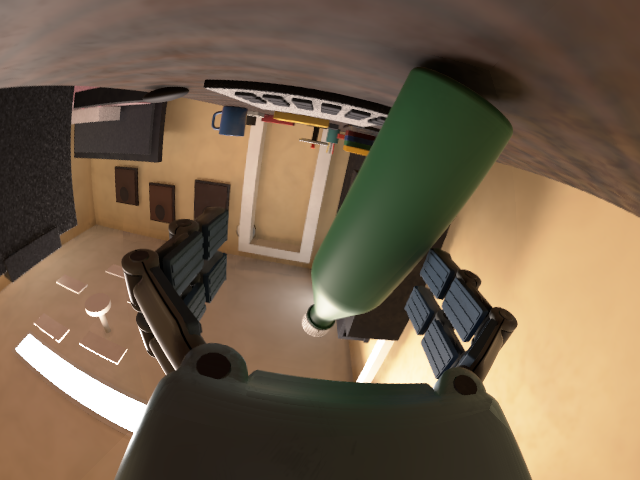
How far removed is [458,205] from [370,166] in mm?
52

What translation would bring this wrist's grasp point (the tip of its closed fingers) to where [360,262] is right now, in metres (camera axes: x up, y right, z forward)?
(0.001, 0.021, 0.000)

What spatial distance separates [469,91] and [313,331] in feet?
0.75

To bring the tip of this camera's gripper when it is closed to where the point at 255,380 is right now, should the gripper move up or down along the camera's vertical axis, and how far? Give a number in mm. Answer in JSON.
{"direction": "down", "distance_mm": 16}

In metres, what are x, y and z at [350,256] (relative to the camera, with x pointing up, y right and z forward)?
(-0.010, 0.019, 0.151)

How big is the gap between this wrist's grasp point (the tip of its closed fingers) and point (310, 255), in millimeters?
3225

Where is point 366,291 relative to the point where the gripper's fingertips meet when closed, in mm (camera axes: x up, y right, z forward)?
(-19, 27, 12)

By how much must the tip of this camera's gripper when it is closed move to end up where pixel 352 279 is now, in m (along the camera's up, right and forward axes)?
(-0.011, 0.017, 0.009)

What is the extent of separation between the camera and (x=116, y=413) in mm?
1088

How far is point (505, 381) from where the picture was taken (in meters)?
0.54

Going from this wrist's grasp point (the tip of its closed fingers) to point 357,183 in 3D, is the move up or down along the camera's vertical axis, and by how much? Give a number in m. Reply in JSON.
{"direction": "up", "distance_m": 0.048}

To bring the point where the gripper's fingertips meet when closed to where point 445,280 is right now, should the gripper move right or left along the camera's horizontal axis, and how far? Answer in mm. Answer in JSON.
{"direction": "right", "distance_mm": 63}

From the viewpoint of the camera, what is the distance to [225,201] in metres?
3.19

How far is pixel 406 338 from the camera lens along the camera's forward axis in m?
1.29

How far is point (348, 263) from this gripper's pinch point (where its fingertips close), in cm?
1.5

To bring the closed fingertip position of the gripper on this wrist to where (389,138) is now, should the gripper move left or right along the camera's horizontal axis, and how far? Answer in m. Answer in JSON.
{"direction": "right", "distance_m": 0.032}

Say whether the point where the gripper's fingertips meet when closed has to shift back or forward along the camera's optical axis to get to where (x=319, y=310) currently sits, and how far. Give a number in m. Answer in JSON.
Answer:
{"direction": "forward", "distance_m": 0.062}

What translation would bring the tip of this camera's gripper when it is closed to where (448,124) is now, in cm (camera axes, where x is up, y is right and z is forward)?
(6.5, 5.3, -5.6)

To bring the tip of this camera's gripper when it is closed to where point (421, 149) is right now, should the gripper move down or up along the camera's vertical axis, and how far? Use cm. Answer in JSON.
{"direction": "up", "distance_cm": 5.6}

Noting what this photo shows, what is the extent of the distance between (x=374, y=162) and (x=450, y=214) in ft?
0.16
